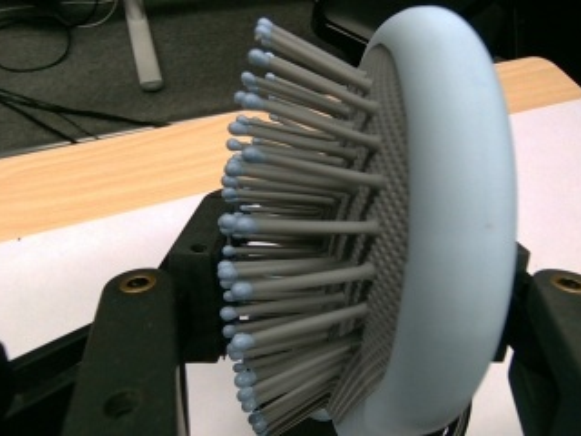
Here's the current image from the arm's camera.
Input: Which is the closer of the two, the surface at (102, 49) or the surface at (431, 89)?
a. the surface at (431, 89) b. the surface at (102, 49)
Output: a. the surface at (431, 89)
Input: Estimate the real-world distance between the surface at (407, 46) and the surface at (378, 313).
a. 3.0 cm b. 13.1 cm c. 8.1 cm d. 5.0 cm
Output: d. 5.0 cm
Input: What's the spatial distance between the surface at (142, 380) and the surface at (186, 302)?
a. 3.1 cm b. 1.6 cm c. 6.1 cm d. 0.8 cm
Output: a. 3.1 cm
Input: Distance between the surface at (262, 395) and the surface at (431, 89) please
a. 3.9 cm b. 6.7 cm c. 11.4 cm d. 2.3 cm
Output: b. 6.7 cm
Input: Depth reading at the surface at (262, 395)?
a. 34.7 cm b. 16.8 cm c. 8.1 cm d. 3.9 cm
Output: c. 8.1 cm
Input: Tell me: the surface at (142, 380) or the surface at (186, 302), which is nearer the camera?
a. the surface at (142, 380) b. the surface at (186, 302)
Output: a. the surface at (142, 380)
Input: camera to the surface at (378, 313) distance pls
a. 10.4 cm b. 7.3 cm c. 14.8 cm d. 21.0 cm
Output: b. 7.3 cm
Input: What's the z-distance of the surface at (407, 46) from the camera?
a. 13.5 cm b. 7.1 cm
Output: b. 7.1 cm
